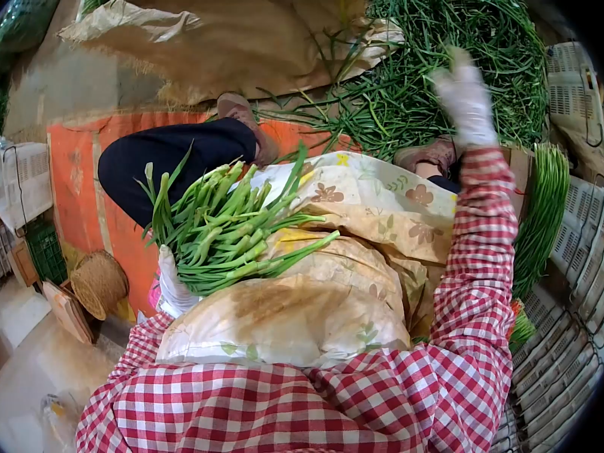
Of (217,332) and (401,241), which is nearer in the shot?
(217,332)

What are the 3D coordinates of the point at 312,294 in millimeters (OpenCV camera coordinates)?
(10, 64, 211)

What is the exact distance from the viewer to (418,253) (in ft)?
1.050

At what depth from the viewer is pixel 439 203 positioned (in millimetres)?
430

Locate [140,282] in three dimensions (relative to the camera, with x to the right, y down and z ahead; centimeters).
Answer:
(-78.5, 27.6, 90.6)

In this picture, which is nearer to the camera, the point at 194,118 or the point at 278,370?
the point at 278,370

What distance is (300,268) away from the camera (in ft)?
0.932

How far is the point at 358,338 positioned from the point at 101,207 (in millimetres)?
1145

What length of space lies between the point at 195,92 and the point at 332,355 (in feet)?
2.325

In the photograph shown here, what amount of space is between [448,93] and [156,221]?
41.3 cm

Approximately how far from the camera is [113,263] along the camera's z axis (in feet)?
2.729

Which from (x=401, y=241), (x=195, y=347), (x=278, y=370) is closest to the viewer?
(x=278, y=370)

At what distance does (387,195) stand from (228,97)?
1.522 feet

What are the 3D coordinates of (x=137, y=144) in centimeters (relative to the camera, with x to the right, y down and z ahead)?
(-23.7, -12.2, 25.9)

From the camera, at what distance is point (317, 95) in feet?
1.831

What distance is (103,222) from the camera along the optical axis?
787mm

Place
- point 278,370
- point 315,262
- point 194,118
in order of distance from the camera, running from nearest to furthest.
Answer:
point 278,370 < point 315,262 < point 194,118

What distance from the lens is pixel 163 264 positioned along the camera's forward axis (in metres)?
0.306

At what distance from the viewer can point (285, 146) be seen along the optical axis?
61.3 cm

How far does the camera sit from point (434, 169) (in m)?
0.513

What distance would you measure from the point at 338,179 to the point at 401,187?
0.653 ft

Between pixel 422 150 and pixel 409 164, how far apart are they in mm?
65

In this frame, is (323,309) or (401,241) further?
(401,241)
